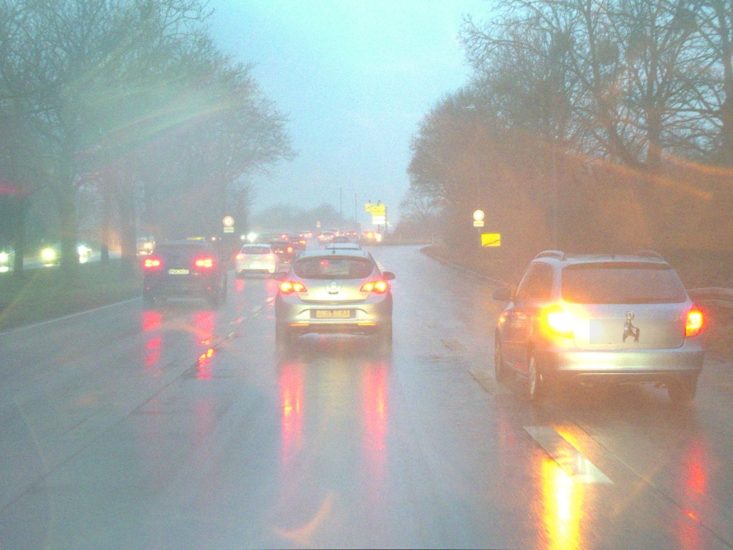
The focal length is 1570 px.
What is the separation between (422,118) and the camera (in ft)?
70.8

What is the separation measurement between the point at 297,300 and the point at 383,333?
4.35 ft

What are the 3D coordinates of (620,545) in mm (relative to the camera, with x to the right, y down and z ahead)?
(2305, 2428, 14211)

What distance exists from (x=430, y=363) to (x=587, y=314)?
301 inches

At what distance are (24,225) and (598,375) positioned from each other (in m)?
10.2

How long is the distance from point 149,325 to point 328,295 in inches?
105

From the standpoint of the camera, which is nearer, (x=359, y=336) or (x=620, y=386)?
(x=620, y=386)

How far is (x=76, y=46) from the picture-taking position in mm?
21410

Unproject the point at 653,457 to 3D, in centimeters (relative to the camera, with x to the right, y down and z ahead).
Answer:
(259, 163, 1419)

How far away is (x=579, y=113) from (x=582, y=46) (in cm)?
91

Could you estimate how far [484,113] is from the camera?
70.9ft

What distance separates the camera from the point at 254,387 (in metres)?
21.9

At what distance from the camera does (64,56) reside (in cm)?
2146

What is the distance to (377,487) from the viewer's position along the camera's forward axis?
21489 millimetres

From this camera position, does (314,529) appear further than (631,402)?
Yes

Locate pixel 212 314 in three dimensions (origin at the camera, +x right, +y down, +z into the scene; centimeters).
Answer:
(-213, 55, 2173)

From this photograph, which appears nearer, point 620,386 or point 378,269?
point 620,386

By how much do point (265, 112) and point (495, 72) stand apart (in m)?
3.20

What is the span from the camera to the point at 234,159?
21.6 metres

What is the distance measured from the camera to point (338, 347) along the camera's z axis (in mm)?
22463

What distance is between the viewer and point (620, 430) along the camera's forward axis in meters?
14.2
